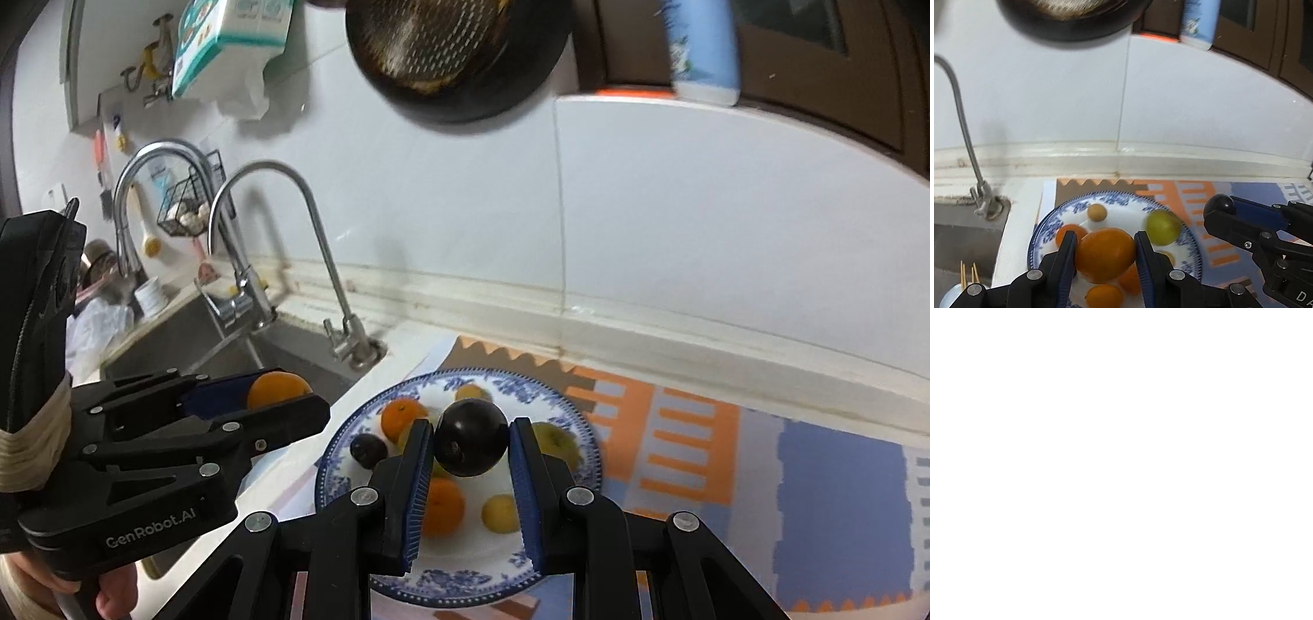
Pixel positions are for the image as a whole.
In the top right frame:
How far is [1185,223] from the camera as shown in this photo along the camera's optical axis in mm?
297

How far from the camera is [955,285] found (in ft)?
0.527

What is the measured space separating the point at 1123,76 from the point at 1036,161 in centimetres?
20.6

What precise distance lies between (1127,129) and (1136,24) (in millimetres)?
197

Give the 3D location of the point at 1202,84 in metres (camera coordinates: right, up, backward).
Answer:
(0.138, 0.125, -0.327)

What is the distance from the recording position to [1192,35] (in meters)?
0.293

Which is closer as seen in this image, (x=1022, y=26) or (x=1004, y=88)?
(x=1022, y=26)

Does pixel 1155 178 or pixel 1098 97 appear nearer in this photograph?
pixel 1098 97

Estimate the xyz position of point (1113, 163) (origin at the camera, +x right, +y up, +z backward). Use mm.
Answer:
(-18, -16, -368)

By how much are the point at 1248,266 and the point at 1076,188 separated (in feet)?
0.998

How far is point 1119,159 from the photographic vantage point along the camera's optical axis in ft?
1.206

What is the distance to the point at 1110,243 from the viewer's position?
0.097 m

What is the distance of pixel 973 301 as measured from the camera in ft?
0.143

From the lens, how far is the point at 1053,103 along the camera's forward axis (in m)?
0.306

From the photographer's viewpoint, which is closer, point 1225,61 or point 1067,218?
point 1067,218

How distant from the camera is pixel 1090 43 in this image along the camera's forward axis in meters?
0.266

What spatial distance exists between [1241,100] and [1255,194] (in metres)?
0.205
